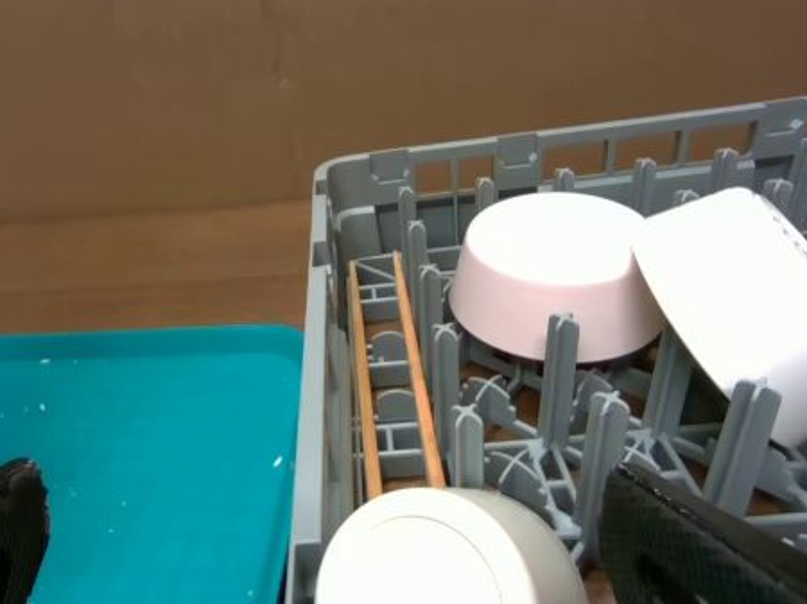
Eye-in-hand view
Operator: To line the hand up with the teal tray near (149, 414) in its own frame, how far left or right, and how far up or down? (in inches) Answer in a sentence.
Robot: In gripper coordinates, pointing the fingers straight at the teal tray near (149, 414) calls for a shift of 4.3 in to the left and 6.3 in down.
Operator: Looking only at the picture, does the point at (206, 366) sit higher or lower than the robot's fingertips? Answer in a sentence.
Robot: In the picture, the point at (206, 366) appears higher than the robot's fingertips.
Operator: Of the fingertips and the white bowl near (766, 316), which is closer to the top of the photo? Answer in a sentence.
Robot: The white bowl near (766, 316) is nearer the top of the photo than the fingertips.
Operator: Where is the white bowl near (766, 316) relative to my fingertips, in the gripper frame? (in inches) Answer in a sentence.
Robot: Using the gripper's own axes, the move from the fingertips to the white bowl near (766, 316) is 6.6 in to the right, 1.2 in down and 4.8 in forward.
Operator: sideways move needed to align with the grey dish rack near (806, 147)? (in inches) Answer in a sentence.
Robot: The off-center distance of the grey dish rack near (806, 147) from the gripper centerline is 12.6 in to the right.
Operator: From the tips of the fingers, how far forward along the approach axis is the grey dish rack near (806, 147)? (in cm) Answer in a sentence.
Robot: The remaining forward travel before the fingers are even with the grey dish rack near (806, 147) is 31.5 cm.
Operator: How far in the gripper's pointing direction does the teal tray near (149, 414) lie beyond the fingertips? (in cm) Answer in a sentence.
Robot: Along the tool axis, the teal tray near (149, 414) sits beyond the tool tip by 22.7 cm.
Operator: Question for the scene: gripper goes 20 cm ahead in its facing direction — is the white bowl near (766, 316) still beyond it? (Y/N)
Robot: N.
